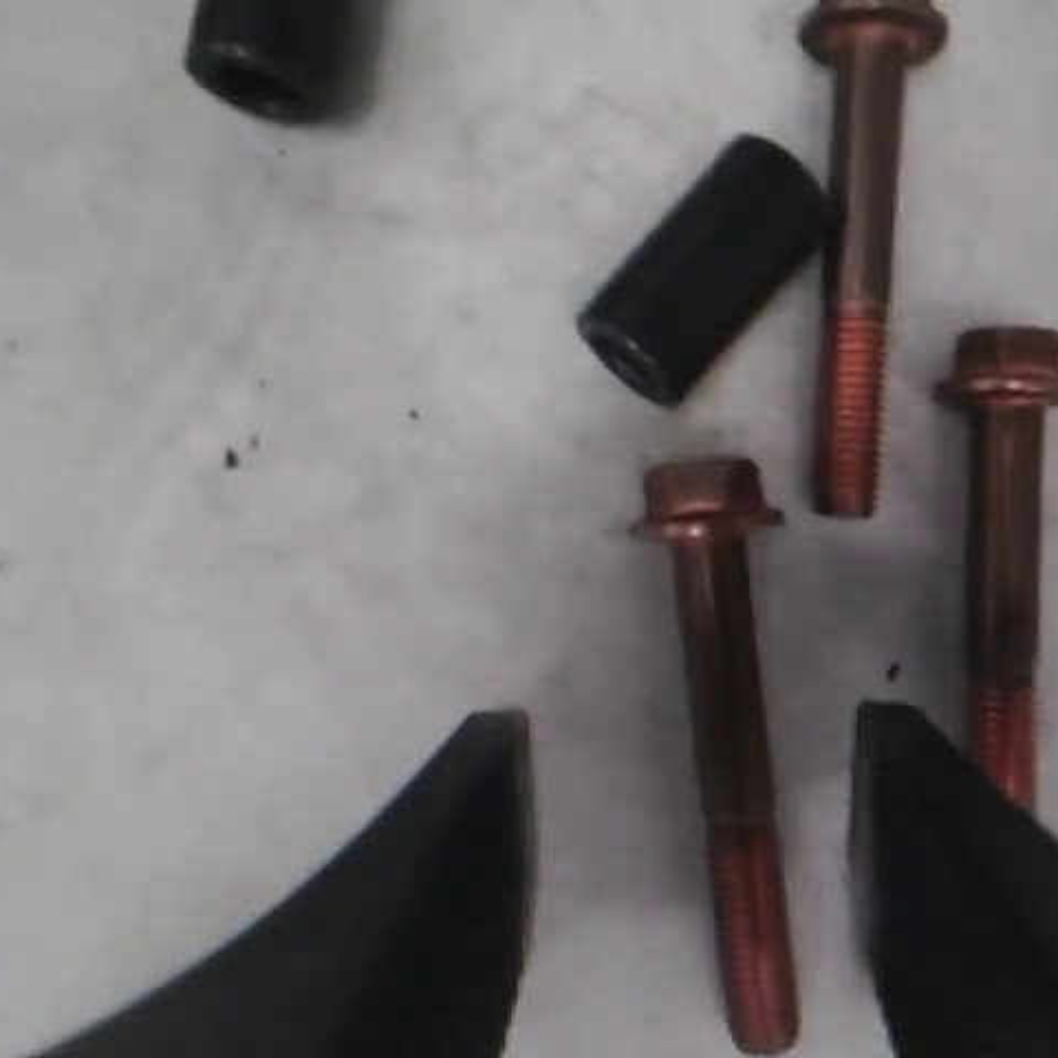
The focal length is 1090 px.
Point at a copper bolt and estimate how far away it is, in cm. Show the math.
Pixel: (706, 508)
Opposite edges: (705, 461), (721, 970)
Apparent size = sqrt((721 - 705)^2 + (970 - 461)^2) = 509 px
True size: about 6.5 cm
Distance = focal length * true size / apparent size = 1090 * 6.5 / 509 = 13.9 cm
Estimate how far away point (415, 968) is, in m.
0.073
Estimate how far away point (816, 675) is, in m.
0.152
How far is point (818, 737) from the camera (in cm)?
15.1
